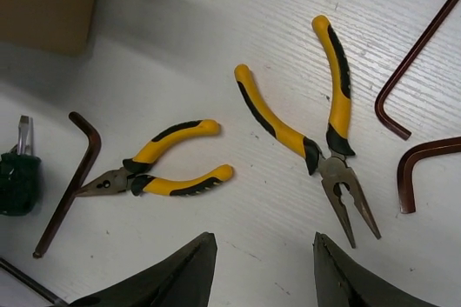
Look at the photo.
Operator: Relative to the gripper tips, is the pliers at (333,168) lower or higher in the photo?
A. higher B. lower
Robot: A.
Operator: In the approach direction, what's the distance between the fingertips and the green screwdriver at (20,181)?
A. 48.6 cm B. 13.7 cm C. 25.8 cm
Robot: B.
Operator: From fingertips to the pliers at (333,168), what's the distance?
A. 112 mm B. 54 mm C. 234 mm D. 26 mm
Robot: A.
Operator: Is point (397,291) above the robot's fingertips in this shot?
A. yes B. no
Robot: B.
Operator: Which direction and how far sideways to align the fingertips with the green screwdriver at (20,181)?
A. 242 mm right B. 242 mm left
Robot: B.
